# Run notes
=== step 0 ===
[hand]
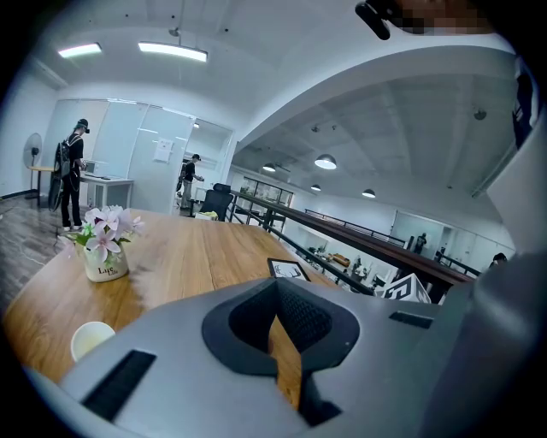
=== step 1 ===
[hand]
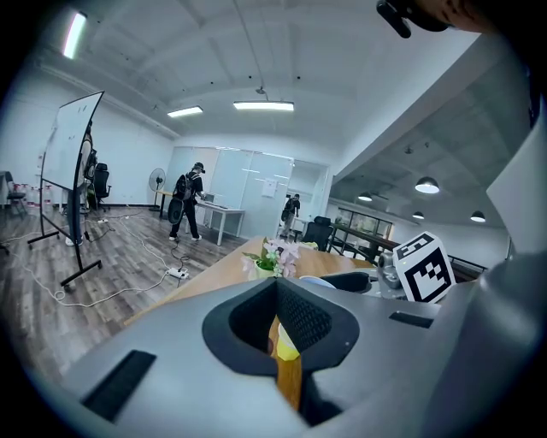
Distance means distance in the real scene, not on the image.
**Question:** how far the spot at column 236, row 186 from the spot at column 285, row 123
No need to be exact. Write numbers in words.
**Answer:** Two hundred twenty-eight centimetres.

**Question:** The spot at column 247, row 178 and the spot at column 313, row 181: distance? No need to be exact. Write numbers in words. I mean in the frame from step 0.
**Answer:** Three hundred twenty-two centimetres.

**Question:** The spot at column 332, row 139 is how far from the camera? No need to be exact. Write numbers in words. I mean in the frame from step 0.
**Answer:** Three hundred fifty centimetres.

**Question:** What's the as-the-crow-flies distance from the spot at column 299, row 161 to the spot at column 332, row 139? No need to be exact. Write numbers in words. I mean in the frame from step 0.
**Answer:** Two hundred thirty-five centimetres.

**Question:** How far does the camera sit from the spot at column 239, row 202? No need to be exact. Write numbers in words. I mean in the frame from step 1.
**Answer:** Three hundred fifty-three centimetres.

